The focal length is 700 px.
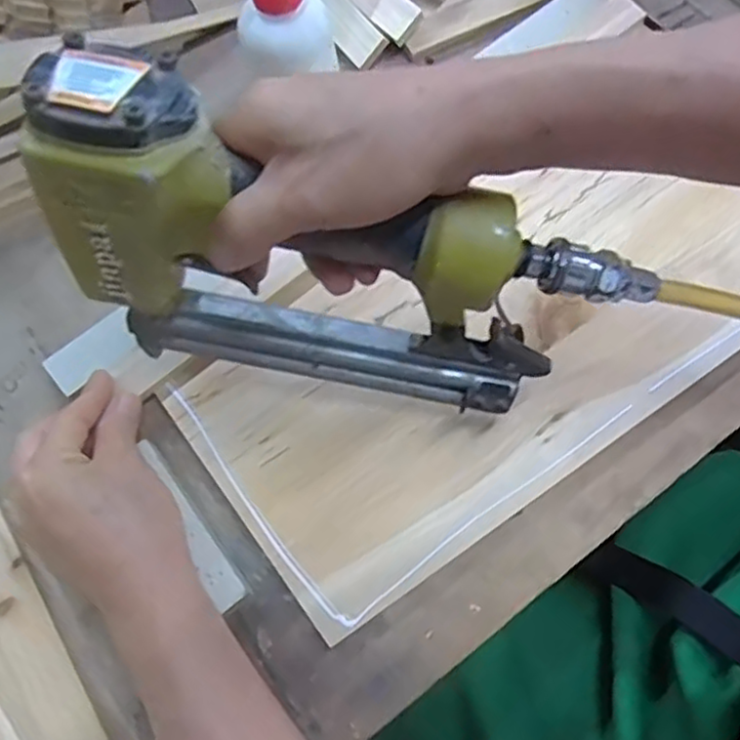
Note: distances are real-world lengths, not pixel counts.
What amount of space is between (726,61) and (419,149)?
4.17 inches

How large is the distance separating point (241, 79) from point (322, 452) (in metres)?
0.261

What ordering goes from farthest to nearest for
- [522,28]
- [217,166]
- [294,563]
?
[522,28] → [294,563] → [217,166]

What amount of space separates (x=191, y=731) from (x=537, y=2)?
522 millimetres

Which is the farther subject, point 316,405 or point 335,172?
point 316,405

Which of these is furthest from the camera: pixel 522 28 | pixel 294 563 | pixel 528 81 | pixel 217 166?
pixel 522 28

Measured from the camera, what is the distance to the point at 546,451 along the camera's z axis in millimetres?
390

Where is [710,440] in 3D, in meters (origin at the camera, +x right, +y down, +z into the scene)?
(0.196, 0.041, 0.401)

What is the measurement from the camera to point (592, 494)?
1.265 ft

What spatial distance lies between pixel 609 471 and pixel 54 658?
0.315m

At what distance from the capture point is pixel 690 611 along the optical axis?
1.327ft

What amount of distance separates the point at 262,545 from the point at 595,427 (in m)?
0.196

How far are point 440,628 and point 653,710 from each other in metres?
0.138

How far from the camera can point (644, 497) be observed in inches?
15.22

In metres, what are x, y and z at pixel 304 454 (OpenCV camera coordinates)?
(-0.037, 0.047, 0.391)

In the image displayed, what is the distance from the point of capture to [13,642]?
0.370 metres

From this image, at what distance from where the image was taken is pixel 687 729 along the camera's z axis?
1.248 ft

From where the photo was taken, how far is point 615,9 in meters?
0.503

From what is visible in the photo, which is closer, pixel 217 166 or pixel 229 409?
pixel 217 166

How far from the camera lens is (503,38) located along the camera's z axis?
1.701ft

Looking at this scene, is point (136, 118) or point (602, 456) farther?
point (602, 456)

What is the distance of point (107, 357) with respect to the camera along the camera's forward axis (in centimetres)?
41.3

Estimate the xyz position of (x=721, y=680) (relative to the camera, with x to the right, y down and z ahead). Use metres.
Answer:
(0.193, 0.170, 0.383)
